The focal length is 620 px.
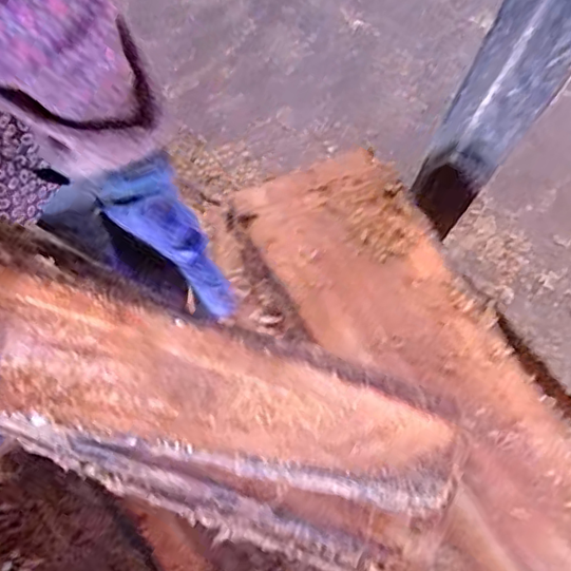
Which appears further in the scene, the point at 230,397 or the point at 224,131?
the point at 224,131

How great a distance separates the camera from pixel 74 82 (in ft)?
1.380

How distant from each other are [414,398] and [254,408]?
0.127 m

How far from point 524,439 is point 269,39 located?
1043mm

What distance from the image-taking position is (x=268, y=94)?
4.309ft

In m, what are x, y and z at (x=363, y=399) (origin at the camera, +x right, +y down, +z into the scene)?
(0.060, 0.089, 0.483)

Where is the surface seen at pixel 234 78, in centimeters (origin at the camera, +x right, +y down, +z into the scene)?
(-10.9, -43.4, 132.1)

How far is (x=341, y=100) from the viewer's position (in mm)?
1301

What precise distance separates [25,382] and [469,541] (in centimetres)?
38.9

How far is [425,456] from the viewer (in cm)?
48.6

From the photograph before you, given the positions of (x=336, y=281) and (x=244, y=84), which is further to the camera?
(x=244, y=84)

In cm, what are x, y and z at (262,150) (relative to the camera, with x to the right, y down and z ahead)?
(-4.9, -27.3, 127.5)

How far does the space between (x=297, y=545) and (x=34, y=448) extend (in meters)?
0.220

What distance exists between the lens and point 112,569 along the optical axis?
0.659m

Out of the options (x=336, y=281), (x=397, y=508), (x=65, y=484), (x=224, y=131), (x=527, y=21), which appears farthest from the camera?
(x=224, y=131)

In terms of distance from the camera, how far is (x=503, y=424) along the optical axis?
56.4 centimetres

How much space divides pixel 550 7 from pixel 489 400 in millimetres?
323

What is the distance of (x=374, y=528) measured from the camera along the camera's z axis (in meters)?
0.486

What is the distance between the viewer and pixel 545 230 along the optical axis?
123.1 centimetres

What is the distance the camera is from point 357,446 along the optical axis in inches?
18.69

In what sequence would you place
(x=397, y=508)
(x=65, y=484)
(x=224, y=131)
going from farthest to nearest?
1. (x=224, y=131)
2. (x=65, y=484)
3. (x=397, y=508)

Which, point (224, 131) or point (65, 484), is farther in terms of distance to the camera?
point (224, 131)

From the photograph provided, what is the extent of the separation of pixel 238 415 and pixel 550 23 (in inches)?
13.66
